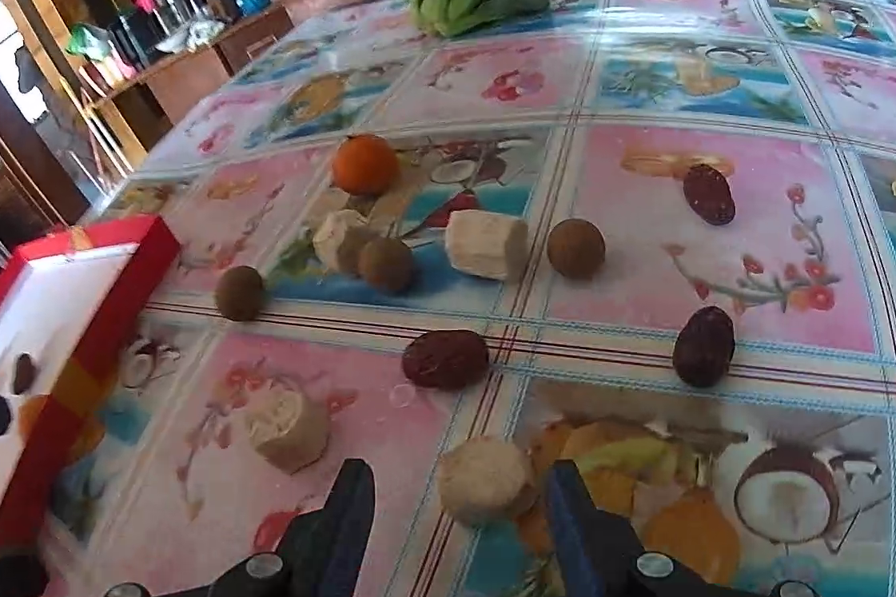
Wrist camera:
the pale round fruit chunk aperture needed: 0.03 m
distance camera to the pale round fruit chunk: 0.13 m
